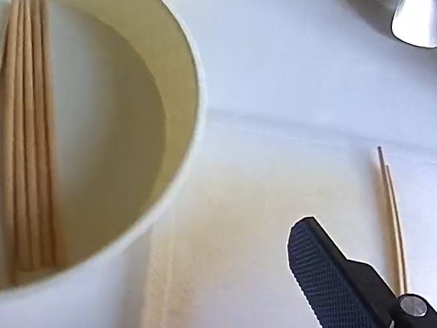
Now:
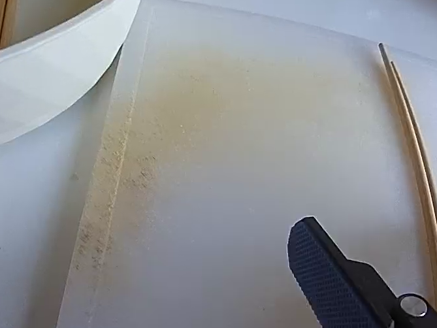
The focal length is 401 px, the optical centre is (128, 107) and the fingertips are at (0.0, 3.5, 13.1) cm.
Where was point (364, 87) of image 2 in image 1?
[361, 195]
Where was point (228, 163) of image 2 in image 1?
[250, 287]
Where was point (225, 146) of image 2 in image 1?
[247, 271]
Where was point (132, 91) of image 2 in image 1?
[170, 224]
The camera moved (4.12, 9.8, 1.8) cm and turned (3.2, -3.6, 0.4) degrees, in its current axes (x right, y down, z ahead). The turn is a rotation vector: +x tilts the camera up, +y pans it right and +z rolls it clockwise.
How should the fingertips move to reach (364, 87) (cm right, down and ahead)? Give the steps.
Same point in image 1: (361, 195)
Lens distortion: too large to triangulate
Estimated depth ≈ 24.3 cm
Right of the camera ≈ 16.3 cm
Down from the camera ≈ -1.4 cm
From the fingertips = (right, down, depth) − fingertips = (16.3, -1.4, 24.3) − (0.0, 3.5, 13.1) = (16.3, -4.9, 11.2) cm
Is that point where the fingertips would close? no
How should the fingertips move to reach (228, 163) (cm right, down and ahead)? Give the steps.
Same point in image 1: (250, 287)
Lens distortion: too large to triangulate
Estimated depth ≈ 19.9 cm
Right of the camera = (x − centre x) × depth / focal length = (228 − 128) × 19.9 / 401 = 5.0 cm
Down from the camera = (y − centre y) × depth / focal length = (163 − 107) × 19.9 / 401 = 2.8 cm
From the fingertips = (right, down, depth) − fingertips = (5.0, 2.8, 19.9) − (0.0, 3.5, 13.1) = (5.0, -0.7, 6.8) cm
Is that point where the fingertips would close? no
